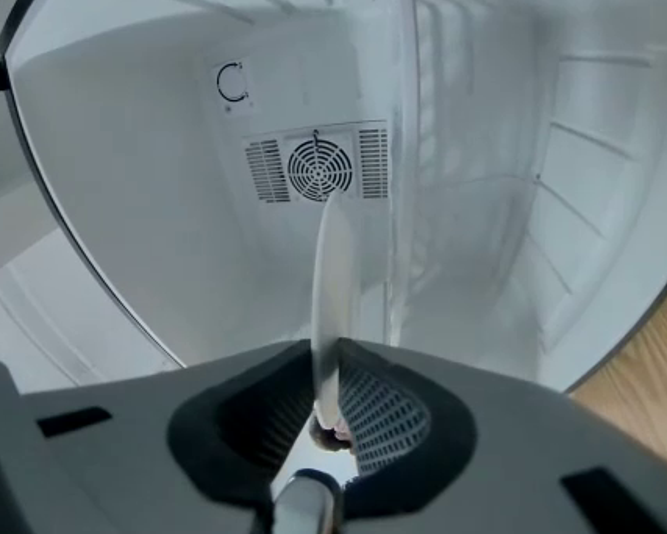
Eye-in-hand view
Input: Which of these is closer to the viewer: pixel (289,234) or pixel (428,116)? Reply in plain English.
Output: Between pixel (428,116) and pixel (289,234), the nearer to the camera turns out to be pixel (428,116).
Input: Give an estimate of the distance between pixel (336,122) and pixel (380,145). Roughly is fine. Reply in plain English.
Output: The direct distance between pixel (336,122) and pixel (380,145) works out to 0.06m.
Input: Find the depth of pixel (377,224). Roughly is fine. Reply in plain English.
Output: The depth at pixel (377,224) is 0.31m.
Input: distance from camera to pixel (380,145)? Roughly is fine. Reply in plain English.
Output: The estimated depth of pixel (380,145) from the camera is 0.24m.
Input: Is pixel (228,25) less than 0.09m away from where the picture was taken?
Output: nope
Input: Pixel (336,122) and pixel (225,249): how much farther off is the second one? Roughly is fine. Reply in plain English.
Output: The additional distance from the camera to pixel (225,249), beyond pixel (336,122), is 0.08m.
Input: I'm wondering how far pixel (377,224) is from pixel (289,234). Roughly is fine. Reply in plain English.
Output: Going straight from pixel (289,234) to pixel (377,224) covers 0.13m.
